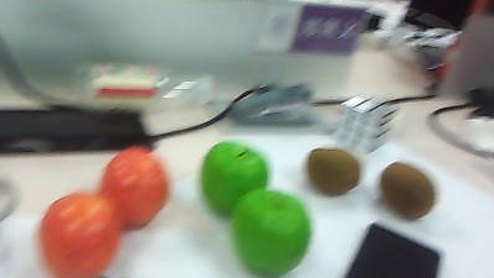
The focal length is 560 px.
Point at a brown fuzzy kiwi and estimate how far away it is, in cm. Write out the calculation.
Location: (334, 168)
Edges: (308, 171), (360, 171)
Apparent size = 360 − 308 = 52 px
True size ≈ 6.2 cm
Depth = focal length × true size / apparent size = 560 × 6.2 / 52 = 66.8 cm
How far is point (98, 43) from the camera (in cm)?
79.9
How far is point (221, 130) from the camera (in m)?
0.80
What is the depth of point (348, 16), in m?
0.89
